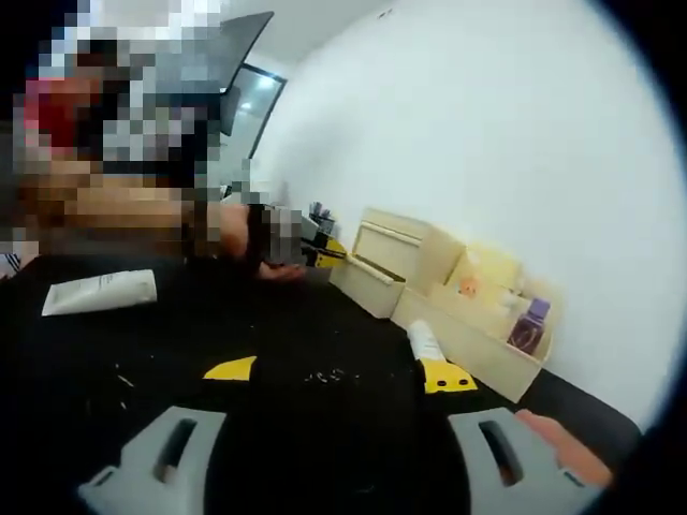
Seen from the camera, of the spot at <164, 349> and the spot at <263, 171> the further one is the spot at <263, 171>.
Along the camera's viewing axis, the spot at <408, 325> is twenty-nine centimetres out.
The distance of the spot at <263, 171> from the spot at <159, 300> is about one hundred eighty-two centimetres.
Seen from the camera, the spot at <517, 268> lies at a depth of twenty-eight centimetres.
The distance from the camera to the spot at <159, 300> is fifteen centimetres.
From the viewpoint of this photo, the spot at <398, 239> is thirty-two centimetres away.
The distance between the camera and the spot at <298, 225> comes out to thirty centimetres.
